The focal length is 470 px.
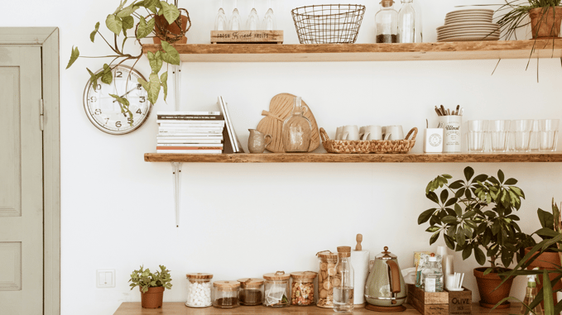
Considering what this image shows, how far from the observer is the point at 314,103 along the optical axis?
91.4 inches

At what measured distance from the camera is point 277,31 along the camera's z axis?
2.08 meters

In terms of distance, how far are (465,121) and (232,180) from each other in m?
1.18

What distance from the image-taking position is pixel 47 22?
2.29 meters

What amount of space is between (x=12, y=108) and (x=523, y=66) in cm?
250

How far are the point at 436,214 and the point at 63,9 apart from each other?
2028mm

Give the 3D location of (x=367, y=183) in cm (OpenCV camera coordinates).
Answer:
(43, 13, 232)

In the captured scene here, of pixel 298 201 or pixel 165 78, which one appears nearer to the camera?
pixel 165 78

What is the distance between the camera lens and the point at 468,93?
2307 mm

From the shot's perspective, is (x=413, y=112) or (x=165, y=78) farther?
(x=413, y=112)

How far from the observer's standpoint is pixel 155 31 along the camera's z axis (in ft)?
6.88

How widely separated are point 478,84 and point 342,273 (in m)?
1.14

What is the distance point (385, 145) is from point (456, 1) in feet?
2.81

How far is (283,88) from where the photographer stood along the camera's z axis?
91.5 inches

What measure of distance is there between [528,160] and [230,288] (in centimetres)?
144

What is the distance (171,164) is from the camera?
7.58 ft

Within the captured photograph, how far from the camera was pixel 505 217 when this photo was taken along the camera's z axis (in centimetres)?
204

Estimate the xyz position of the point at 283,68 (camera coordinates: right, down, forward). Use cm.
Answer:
(1, -44, 232)

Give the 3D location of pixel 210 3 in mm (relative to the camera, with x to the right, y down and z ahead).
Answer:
(-348, -761, 2311)

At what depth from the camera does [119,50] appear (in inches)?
89.8
